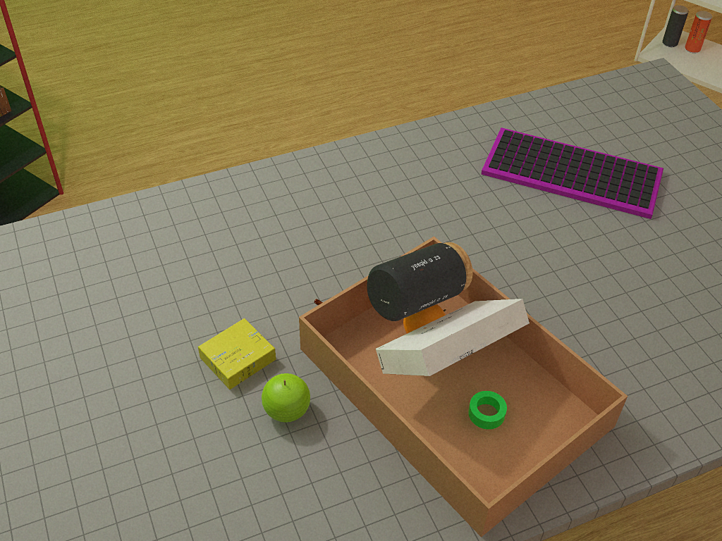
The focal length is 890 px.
- the keyboard at pixel (574, 172) camera distance: 1.6 m
- the box at pixel (452, 337) → the keyboard at pixel (574, 172) length: 0.5 m
- camera range to the jar at pixel (419, 280): 1.2 m
- depth reading for the surface at (413, 382): 1.3 m
- range to the box at pixel (452, 337): 1.2 m
- nearest to cam (the surface at (581, 179)|the surface at (398, 330)): The surface at (398, 330)
- distance between the surface at (548, 415) and the jar at pixel (419, 280): 0.3 m
